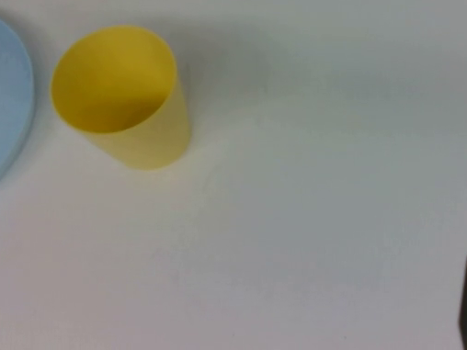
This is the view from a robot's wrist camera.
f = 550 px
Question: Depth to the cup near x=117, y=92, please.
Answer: About 39.4 centimetres.

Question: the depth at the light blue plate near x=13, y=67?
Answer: I'd estimate 44.1 centimetres.

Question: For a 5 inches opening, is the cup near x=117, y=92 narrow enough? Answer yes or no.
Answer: Yes

